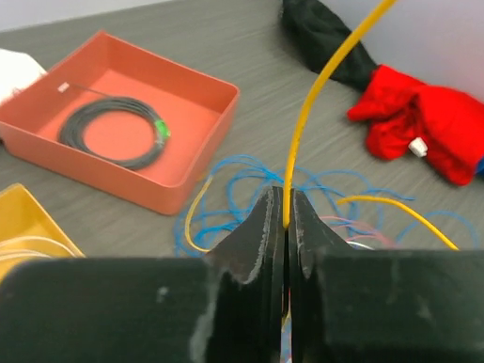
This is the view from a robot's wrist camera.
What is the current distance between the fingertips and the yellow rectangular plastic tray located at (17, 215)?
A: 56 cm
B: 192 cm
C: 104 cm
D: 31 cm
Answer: D: 31 cm
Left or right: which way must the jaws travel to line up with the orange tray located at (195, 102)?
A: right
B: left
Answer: B: left
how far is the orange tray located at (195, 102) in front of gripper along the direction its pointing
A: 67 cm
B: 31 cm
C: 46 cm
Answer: B: 31 cm
